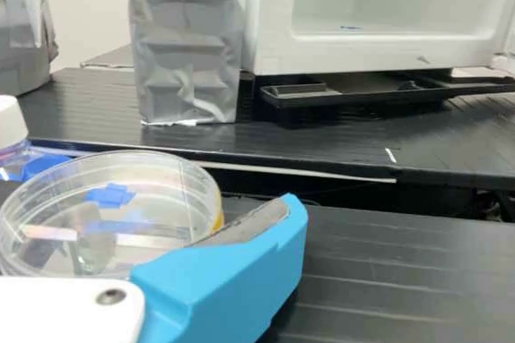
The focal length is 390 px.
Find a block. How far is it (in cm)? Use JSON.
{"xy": [187, 57], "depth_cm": 33.8}
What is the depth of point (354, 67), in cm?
40.1
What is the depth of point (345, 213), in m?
0.205
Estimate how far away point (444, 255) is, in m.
0.178
